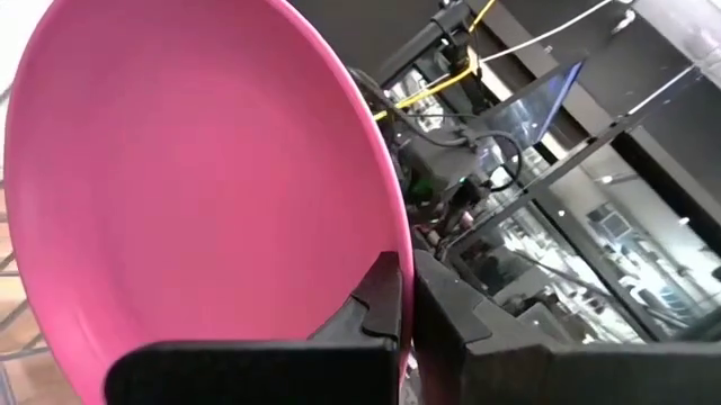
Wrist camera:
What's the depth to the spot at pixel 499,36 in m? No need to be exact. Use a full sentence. In this image, the depth of the spot at pixel 499,36 is roughly 3.0 metres.
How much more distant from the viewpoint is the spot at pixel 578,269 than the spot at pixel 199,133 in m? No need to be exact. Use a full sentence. Relative to the spot at pixel 199,133, the spot at pixel 578,269 is further back by 2.8 metres.
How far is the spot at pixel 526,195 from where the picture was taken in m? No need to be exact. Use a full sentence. The estimated depth of the spot at pixel 526,195 from the camera is 2.9 metres.
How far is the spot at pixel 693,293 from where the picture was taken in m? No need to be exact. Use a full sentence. From the viewpoint of this photo, the spot at pixel 693,293 is 2.7 metres away.
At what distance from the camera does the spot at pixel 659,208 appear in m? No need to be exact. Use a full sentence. The distance from the camera to the spot at pixel 659,208 comes out to 2.7 metres.
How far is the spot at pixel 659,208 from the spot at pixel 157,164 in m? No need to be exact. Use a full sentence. The direct distance between the spot at pixel 659,208 and the spot at pixel 157,164 works out to 3.5 metres.
